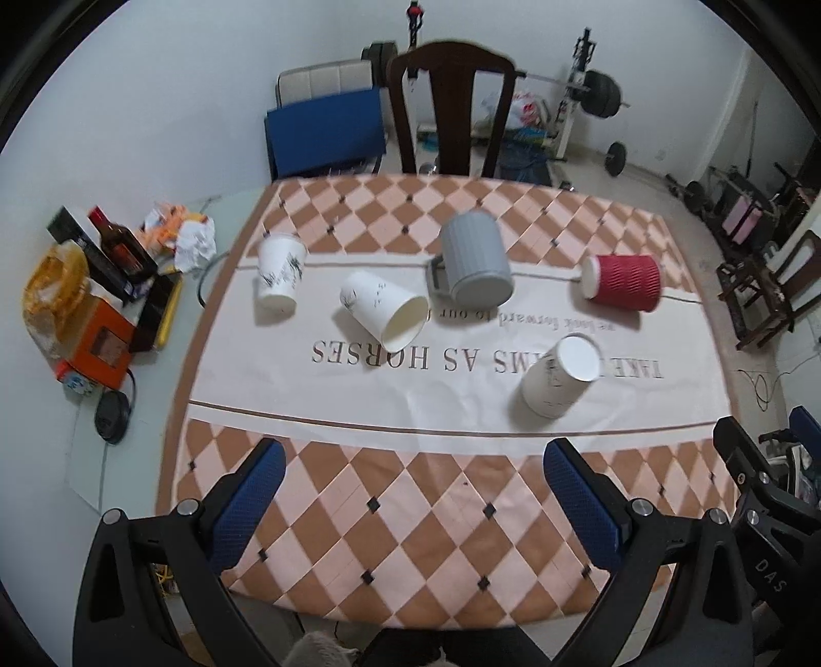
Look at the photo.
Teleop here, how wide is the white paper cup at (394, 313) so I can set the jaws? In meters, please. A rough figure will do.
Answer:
roughly 0.06m
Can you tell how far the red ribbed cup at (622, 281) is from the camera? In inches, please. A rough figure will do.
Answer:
Somewhere near 14in.
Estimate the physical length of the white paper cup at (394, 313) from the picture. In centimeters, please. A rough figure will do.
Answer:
It's 11cm long.
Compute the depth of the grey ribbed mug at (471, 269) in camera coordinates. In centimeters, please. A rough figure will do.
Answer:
34cm, roughly.
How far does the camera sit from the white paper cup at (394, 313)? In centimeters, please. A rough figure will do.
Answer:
The camera is 33cm from the white paper cup at (394, 313).
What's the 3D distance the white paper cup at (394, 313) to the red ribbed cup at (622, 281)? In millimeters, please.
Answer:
Somewhere around 314mm.
